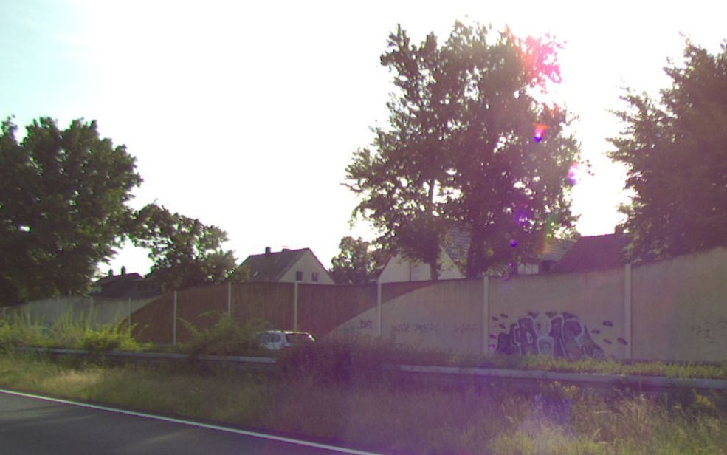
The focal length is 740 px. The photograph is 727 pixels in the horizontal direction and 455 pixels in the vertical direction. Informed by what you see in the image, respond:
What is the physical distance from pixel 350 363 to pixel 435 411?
362 centimetres

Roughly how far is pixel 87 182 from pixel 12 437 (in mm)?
64994

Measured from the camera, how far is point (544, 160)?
34.4 meters

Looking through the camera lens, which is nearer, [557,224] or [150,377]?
[150,377]

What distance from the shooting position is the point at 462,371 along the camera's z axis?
11.0 m

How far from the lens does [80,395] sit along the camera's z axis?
16.0 metres

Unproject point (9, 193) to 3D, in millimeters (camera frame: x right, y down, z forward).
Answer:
(-28668, -2425, 67675)

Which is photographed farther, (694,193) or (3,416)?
(694,193)

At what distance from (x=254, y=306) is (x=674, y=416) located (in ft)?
105

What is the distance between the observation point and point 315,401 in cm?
1088

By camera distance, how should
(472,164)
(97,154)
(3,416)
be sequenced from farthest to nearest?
1. (97,154)
2. (472,164)
3. (3,416)

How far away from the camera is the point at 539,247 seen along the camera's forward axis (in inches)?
1298

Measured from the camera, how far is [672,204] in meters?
23.0

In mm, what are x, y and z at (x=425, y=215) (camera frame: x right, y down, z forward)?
(2928, -560, 34321)

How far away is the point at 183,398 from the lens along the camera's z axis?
1361 cm

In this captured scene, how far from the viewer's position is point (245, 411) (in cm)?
1139

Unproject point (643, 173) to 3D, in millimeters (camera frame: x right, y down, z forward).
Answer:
(8579, -1672, 21833)

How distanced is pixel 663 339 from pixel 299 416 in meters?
14.5

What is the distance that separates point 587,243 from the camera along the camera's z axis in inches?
2036

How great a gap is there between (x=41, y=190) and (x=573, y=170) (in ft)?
165

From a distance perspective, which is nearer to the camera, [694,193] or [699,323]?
[699,323]

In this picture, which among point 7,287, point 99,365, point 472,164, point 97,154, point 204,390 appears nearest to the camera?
point 204,390

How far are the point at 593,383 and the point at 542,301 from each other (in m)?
15.8
